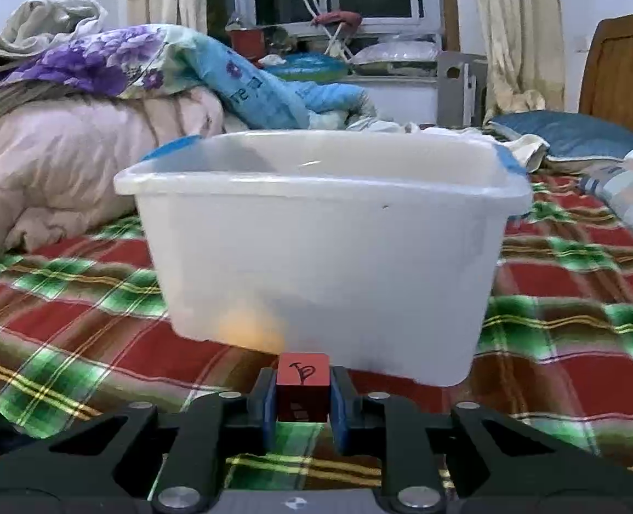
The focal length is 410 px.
How far does the red cube located at (302, 387) lie from the point of view of this shot, in centimeters? Just the number. Answer: 12.1
How much extra distance from the camera does the orange ball located at (249, 327) have compared with the spot at pixel (517, 459), in centimeters? Just the number. Answer: 21.3
The spot at pixel (402, 110) is how far from the camera, in centimeters? Just the number. Answer: 205.9
Is the spot at pixel (251, 12) at a shallower depth than the spot at pixel (220, 378)? Yes or no? Answer: no
